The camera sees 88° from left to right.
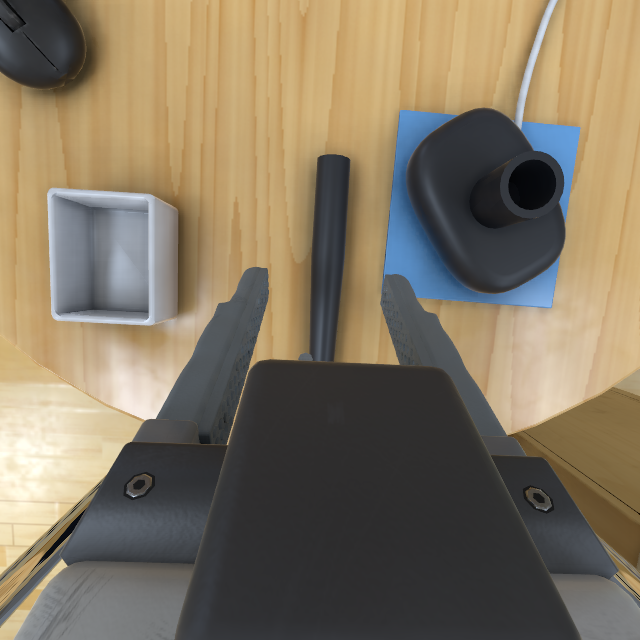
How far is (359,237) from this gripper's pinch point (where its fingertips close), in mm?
74

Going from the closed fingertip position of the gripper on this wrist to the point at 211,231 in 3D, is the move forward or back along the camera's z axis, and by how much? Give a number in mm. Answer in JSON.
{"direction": "forward", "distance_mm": 55}

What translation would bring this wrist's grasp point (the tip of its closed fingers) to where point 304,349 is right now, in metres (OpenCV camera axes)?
(-0.014, 0.038, 0.066)

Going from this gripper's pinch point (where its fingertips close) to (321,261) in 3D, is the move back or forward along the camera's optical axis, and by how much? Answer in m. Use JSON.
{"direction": "forward", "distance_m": 0.039}

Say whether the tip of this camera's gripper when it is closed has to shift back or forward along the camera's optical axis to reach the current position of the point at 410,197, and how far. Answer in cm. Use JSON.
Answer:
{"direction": "forward", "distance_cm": 4.4}

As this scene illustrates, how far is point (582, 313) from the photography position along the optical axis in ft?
0.771

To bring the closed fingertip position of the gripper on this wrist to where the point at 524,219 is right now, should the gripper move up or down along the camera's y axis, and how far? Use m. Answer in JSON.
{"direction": "up", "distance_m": 0.034}

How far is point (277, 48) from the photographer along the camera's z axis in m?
0.211

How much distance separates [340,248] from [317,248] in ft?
0.047

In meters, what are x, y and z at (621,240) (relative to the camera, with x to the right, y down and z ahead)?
(0.209, -0.055, 0.230)

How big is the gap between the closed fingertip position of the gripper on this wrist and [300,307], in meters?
0.065

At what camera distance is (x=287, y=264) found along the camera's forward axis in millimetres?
227

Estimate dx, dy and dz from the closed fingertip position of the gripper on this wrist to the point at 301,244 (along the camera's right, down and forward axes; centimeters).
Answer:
(-1.5, -3.4, 5.8)

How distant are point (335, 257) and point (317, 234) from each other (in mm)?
18

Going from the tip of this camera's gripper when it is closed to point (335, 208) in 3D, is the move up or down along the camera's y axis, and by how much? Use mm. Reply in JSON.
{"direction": "up", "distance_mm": 51}

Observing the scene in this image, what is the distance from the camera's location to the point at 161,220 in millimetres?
196

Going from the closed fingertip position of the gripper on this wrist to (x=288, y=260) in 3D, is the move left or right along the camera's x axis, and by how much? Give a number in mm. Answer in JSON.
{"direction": "left", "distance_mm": 24}

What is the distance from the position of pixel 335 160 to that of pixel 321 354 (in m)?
0.119

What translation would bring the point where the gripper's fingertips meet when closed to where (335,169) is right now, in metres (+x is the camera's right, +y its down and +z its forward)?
(0.006, -0.073, 0.030)

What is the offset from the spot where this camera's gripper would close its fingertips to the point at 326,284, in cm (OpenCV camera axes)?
(0.1, -0.5, 4.0)
